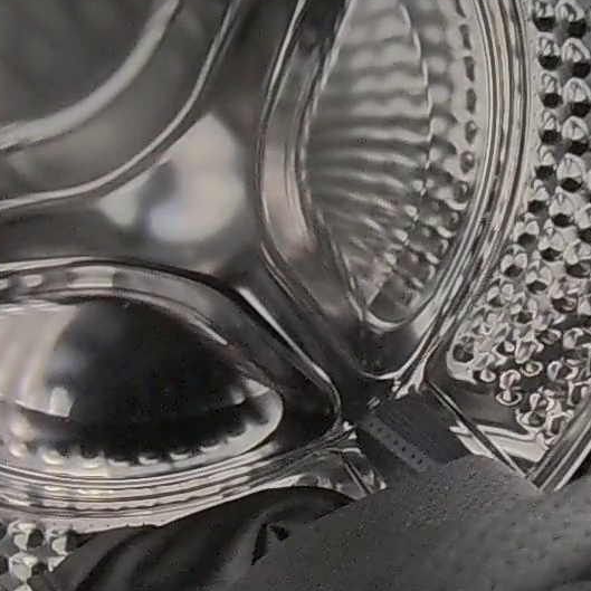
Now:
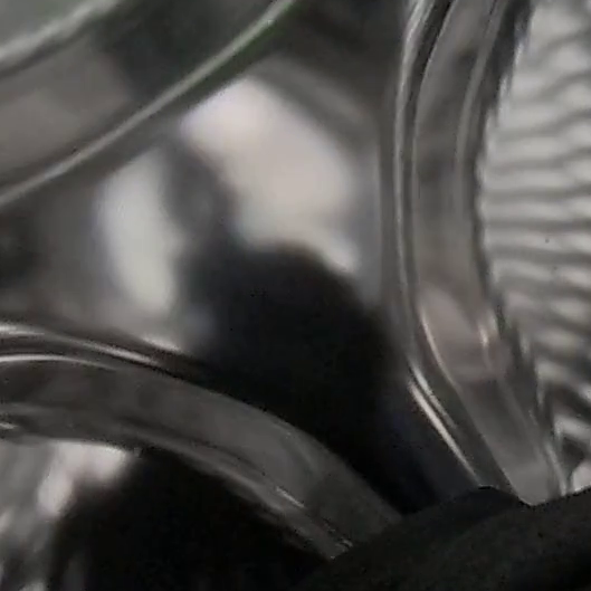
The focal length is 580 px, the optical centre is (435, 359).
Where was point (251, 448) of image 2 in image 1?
[184, 295]
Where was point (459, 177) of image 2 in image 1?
[284, 159]
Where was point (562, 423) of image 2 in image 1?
[349, 276]
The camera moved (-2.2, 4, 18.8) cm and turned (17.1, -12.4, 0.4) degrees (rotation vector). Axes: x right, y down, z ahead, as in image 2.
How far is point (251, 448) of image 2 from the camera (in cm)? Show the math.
Same point in image 1: (184, 295)
Lens distortion: too large to triangulate
Depth by eye ≈ 17.0 cm
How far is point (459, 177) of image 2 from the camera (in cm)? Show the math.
Same point in image 1: (284, 159)
Lens distortion: too large to triangulate
Depth by eye ≈ 16.7 cm
